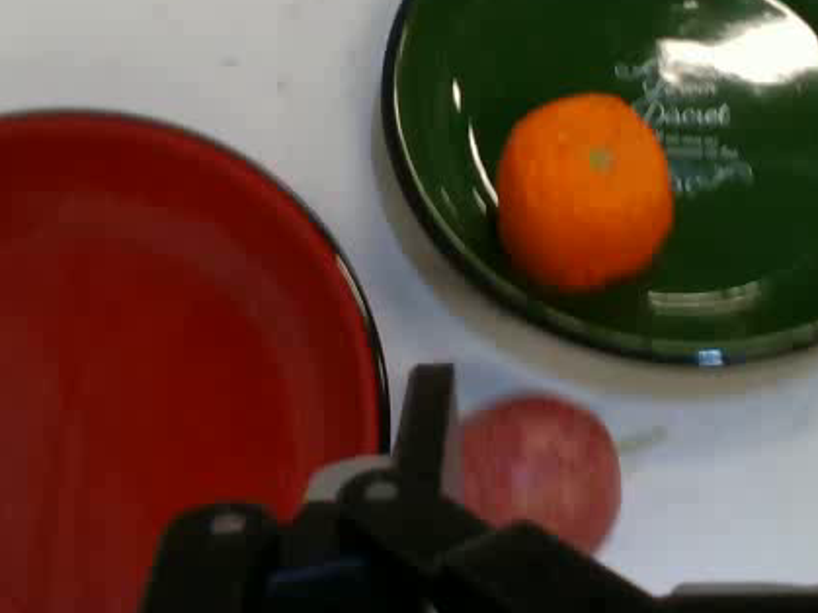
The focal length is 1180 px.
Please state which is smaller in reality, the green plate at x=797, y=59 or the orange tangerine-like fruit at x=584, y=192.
the orange tangerine-like fruit
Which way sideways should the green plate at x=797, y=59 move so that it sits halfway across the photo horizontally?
left
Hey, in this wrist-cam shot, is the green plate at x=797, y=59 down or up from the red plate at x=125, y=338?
up
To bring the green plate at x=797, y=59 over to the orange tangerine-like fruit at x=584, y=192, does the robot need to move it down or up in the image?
down
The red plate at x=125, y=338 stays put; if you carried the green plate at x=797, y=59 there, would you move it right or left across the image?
left
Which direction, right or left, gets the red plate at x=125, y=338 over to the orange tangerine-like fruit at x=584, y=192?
right
